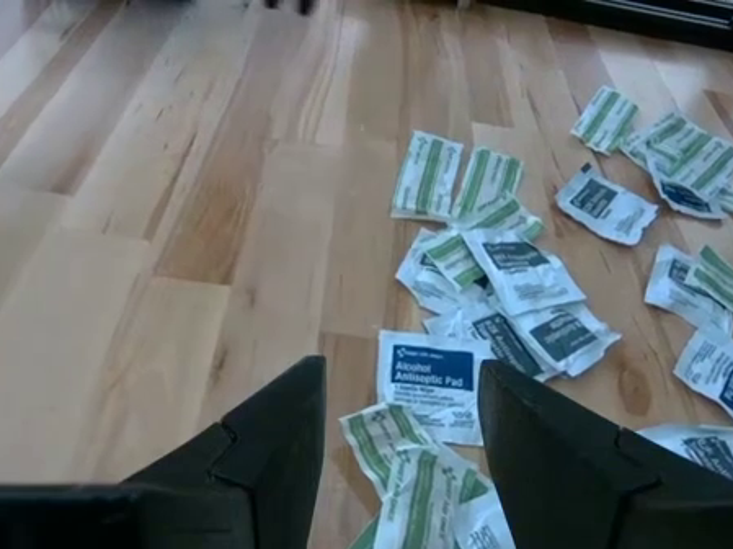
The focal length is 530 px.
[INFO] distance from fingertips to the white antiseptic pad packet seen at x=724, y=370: 9.2 in
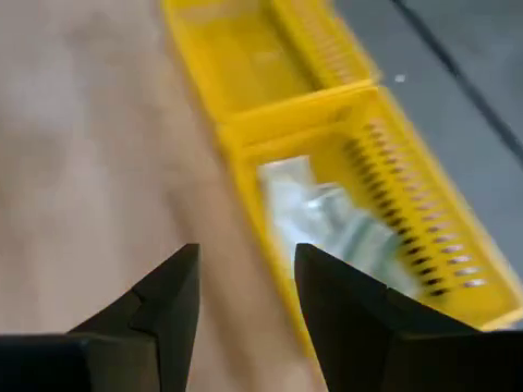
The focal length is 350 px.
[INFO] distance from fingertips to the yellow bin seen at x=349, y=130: 6.9 in
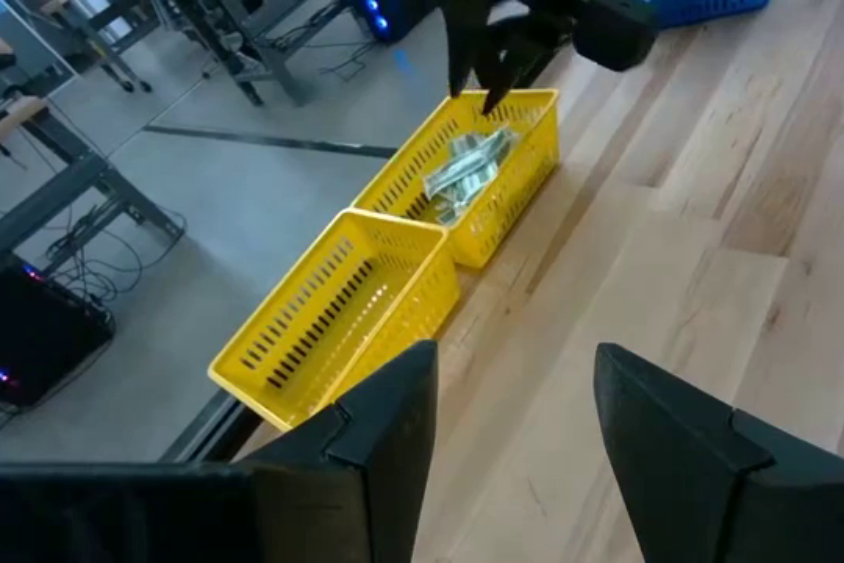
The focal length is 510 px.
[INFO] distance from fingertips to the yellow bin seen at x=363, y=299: 11.8 in
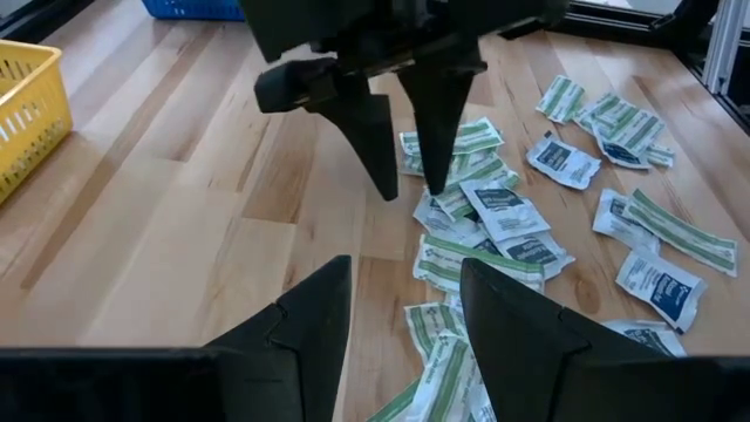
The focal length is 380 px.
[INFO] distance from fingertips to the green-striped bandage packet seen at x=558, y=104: 14.2 in
